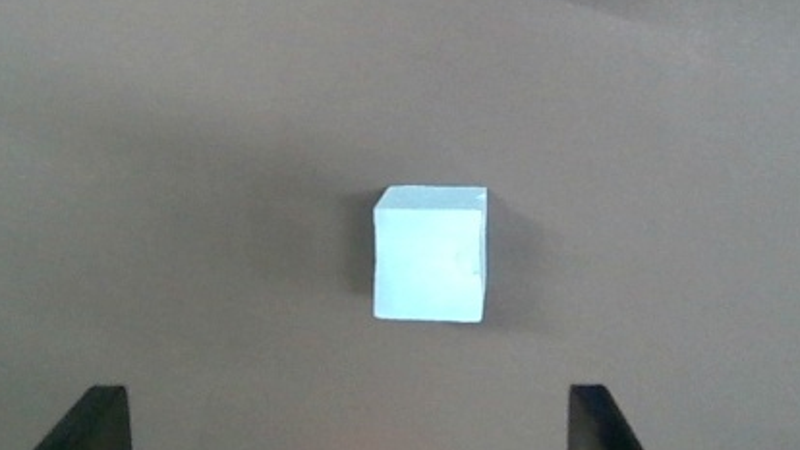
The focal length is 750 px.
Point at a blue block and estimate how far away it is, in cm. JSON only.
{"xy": [428, 226], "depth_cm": 40.2}
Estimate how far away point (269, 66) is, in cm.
46.0
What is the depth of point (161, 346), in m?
0.50
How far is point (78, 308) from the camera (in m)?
0.51
